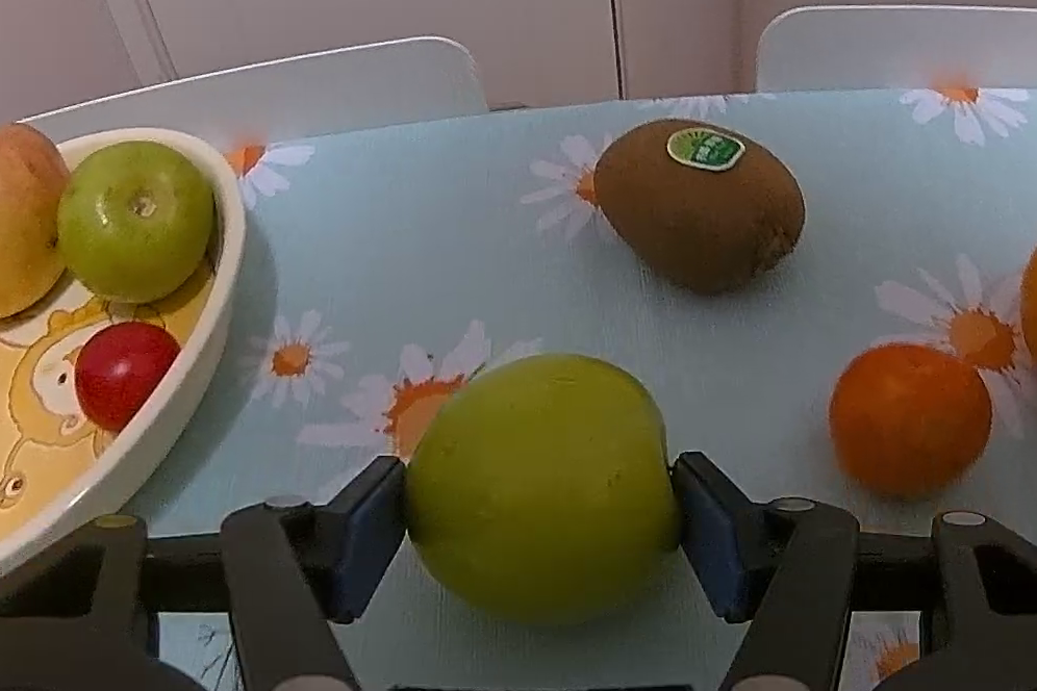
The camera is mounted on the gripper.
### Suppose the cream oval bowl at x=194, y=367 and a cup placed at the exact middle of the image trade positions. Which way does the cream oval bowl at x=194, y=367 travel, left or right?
Right

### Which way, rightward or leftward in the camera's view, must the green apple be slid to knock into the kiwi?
Rightward

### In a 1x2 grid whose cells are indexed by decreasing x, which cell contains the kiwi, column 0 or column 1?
Column 0

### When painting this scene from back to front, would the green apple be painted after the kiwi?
Yes

